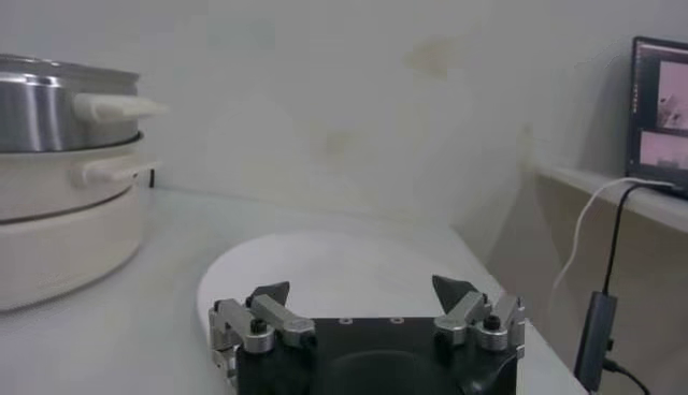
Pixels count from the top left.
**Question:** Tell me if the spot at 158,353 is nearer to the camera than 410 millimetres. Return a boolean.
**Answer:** True

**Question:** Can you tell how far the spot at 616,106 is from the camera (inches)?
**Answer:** Roughly 26.1 inches

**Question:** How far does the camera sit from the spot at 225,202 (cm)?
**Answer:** Roughly 68.4 centimetres

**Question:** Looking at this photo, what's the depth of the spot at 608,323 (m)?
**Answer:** Roughly 0.454 metres

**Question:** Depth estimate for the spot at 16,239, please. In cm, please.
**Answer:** Roughly 30.1 centimetres

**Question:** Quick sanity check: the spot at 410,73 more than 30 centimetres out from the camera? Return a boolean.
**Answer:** True

